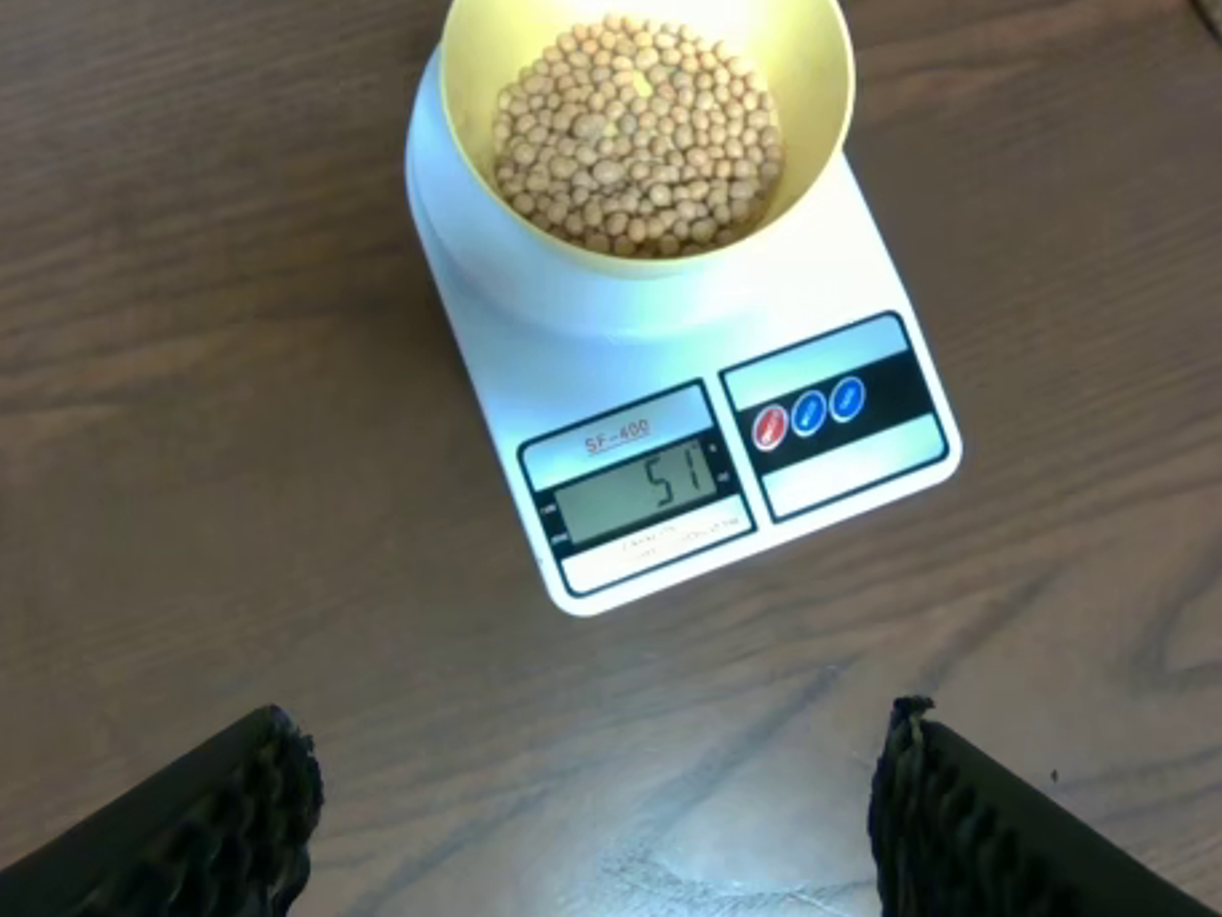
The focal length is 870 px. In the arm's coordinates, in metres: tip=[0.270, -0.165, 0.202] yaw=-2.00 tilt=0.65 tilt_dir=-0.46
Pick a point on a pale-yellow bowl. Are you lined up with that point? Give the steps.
Pale-yellow bowl: at (776, 20)
Where the gripper would land if it went straight down: (584, 679)
Offset right in the image: about 0.058 m
Offset up in the image: about 0.206 m
Image right, in the arm's axes = (cos(yaw), sin(yaw)) = (cos(-2.00), sin(-2.00)) = (-0.416, -0.909)
Image up, in the arm's axes = (-sin(yaw), cos(yaw)) = (0.909, -0.416)
Move = offset right * image right + offset up * image up = 0.058 * (-0.416, -0.909) + 0.206 * (0.909, -0.416) = (0.163, -0.138) m
Target = tip + move = (0.270, -0.165) + (0.163, -0.138) = (0.433, -0.303) m
Distance to move = sqrt(0.163^2 + (-0.138)^2) = 0.214 m
Lined up (within 0.02 m)? 0.214 >= 0.02, so no
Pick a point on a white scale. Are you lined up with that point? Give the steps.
White scale: at (712, 399)
Where the gripper would land if it went straight down: (584, 679)
Offset right in the image: about 0.042 m
Offset up in the image: about 0.094 m
Image right, in the arm's axes = (cos(yaw), sin(yaw)) = (cos(-2.00), sin(-2.00)) = (-0.416, -0.909)
Image up, in the arm's axes = (-sin(yaw), cos(yaw)) = (0.909, -0.416)
Move = offset right * image right + offset up * image up = 0.042 * (-0.416, -0.909) + 0.094 * (0.909, -0.416) = (0.068, -0.077) m
Target = tip + move = (0.270, -0.165) + (0.068, -0.077) = (0.338, -0.242) m
Distance to move = sqrt(0.068^2 + (-0.077)^2) = 0.103 m
Lined up (within 0.02 m)? 0.103 >= 0.02, so no
